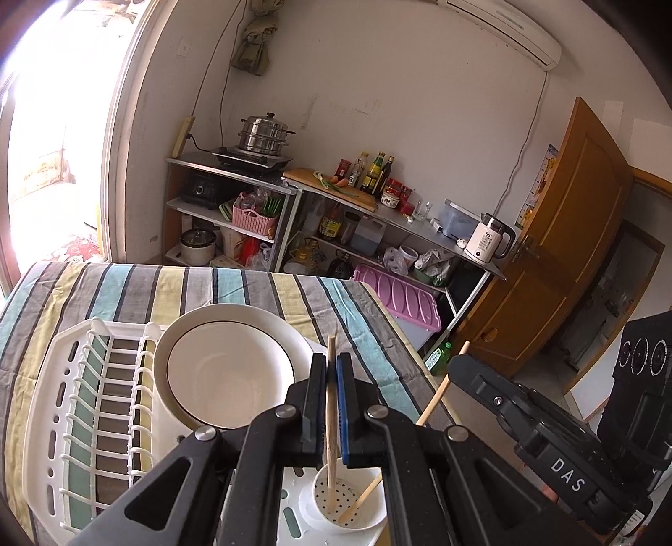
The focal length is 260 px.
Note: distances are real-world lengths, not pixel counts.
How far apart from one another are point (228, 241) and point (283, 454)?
157.2 cm

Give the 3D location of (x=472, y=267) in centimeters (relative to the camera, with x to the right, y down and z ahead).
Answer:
(83.6, -16.0, 137.9)

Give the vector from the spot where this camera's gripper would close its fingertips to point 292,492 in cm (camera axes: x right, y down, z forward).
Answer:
(-3.8, 15.6, 6.2)

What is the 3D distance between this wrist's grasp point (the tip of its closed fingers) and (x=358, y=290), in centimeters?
42.2

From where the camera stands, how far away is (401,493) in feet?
0.156

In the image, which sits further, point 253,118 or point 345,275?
point 345,275

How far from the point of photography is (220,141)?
1352mm

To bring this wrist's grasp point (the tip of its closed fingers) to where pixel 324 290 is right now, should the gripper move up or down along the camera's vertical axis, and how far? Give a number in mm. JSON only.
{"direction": "up", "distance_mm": 41}

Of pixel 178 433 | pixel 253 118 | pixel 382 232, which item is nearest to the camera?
pixel 178 433

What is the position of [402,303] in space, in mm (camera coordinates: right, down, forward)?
(378, 48, 1357)

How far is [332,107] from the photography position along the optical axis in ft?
4.010

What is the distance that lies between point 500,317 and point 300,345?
1.546 meters

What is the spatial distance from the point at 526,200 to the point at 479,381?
71.67 inches

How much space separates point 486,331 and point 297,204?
1353 millimetres

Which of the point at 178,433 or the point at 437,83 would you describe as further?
the point at 437,83

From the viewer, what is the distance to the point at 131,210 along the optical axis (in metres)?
0.926

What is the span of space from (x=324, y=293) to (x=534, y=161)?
1.726 metres

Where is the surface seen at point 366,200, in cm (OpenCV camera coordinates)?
(16.4, -45.2, 117.8)

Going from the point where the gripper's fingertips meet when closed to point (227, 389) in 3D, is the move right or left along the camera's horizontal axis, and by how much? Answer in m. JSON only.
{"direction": "left", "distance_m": 0.095}

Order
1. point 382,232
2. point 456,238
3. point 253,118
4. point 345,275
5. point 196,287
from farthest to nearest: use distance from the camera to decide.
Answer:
point 345,275 → point 382,232 → point 456,238 → point 253,118 → point 196,287

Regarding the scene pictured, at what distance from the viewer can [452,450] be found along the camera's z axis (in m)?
0.059

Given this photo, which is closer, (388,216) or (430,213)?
(388,216)

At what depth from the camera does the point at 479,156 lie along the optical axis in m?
1.220

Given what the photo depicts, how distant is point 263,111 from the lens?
1.249 m

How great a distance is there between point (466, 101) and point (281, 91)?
111.6 centimetres

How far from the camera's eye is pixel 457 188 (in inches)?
53.21

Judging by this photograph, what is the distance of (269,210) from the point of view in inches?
46.08
